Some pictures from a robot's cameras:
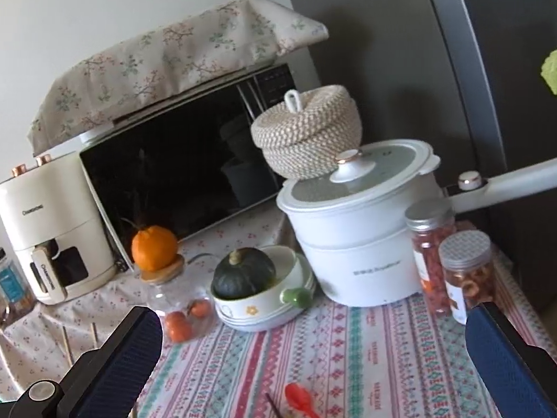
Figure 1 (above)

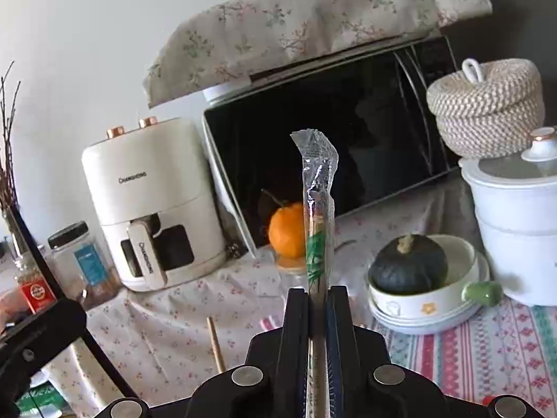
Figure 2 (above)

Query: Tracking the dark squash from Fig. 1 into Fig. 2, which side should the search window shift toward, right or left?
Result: Right.
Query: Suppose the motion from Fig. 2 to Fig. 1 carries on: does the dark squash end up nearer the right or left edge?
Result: Left.
